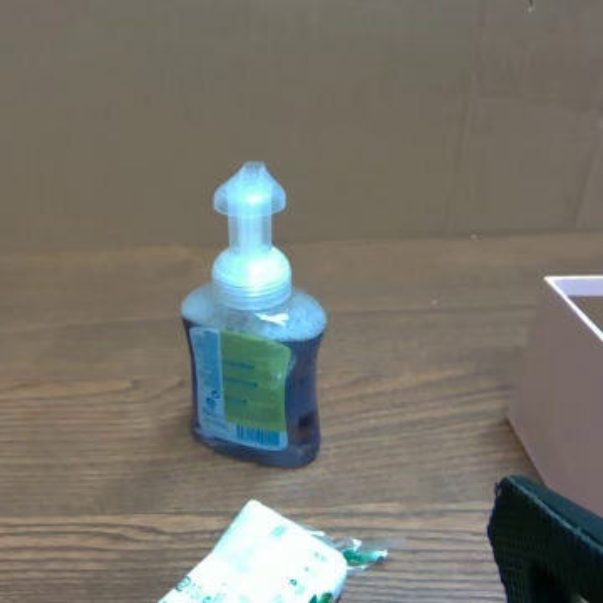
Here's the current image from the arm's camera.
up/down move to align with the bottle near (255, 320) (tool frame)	down 6.1 cm
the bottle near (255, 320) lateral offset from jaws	right 1.3 cm
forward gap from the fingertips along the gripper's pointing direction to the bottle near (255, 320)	18.0 cm
